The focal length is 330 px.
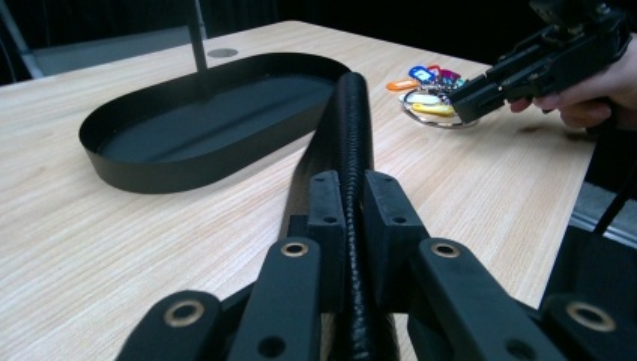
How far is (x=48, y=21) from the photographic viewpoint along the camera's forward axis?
55.48 inches

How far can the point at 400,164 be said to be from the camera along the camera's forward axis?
0.298 metres

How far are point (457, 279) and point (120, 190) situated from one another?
0.893 ft

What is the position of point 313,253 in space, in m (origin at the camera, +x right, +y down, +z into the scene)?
(-0.001, 0.016, 0.071)

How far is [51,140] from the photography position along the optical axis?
0.316 m

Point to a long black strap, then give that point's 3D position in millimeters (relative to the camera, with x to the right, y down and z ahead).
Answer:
(353,136), at (19, -24, 178)

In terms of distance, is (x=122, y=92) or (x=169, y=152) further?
(x=122, y=92)

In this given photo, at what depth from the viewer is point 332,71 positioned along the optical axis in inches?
16.89

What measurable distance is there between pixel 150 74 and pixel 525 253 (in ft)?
1.600

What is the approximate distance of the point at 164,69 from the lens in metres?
0.472

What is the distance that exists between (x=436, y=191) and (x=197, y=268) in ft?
0.624

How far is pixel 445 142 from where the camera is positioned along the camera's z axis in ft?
1.080

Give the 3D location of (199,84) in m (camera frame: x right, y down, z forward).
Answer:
(-0.139, -0.111, 0.377)

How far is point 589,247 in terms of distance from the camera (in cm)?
30.1

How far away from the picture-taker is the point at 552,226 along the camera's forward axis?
0.239m

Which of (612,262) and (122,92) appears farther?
(122,92)

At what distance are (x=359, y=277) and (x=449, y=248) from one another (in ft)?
0.092

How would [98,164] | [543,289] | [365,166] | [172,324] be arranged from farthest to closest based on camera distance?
[98,164]
[543,289]
[365,166]
[172,324]
